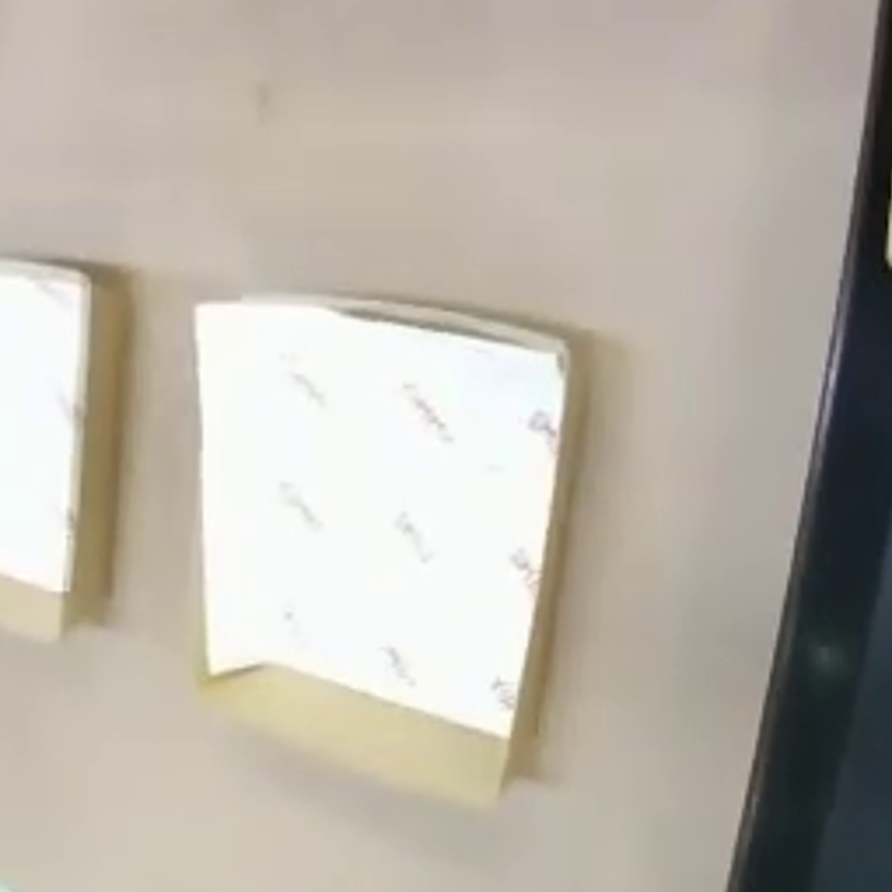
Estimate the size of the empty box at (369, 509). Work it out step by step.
Real span ≈ 15.0 cm
Edges: (344, 762), (391, 303)
Apparent span = √((391 − 344)² + (762 − 303)²) = 461 px
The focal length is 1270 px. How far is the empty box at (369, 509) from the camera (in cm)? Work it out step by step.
Depth = focal length × real span ÷ apparent span = 1270 × 15.0 ÷ 461 = 41.3 cm
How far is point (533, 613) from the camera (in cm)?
38.4
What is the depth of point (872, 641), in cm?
33.8
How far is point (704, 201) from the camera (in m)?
0.344
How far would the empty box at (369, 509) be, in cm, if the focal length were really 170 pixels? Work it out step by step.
Depth = focal length × real span ÷ apparent span = 170 × 15.0 ÷ 461 = 5.5 cm
